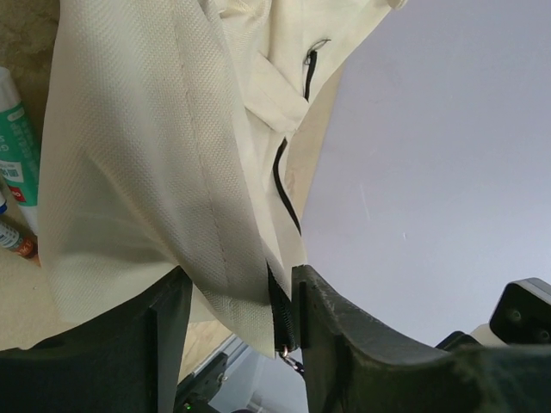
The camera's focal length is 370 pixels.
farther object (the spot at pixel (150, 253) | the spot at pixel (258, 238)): The spot at pixel (150, 253).
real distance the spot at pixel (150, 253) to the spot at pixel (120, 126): 6.2 centimetres.
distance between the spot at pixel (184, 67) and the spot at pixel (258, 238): 5.9 centimetres.
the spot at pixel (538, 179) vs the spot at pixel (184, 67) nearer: The spot at pixel (184, 67).
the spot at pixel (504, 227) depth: 52.6 centimetres.
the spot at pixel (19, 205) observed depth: 17.1 centimetres.
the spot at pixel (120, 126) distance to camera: 10.7 centimetres.
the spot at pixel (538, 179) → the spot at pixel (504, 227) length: 7.7 centimetres.
